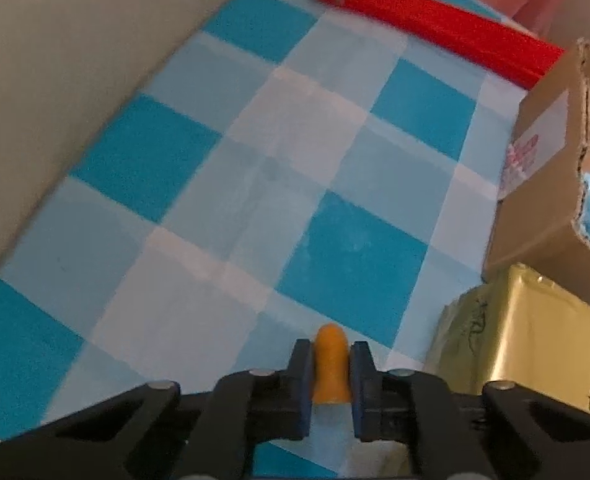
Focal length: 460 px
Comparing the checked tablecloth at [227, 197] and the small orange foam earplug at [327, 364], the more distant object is the checked tablecloth.
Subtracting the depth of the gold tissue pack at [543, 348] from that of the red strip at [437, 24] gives 5 inches.
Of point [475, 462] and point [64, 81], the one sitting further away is point [64, 81].
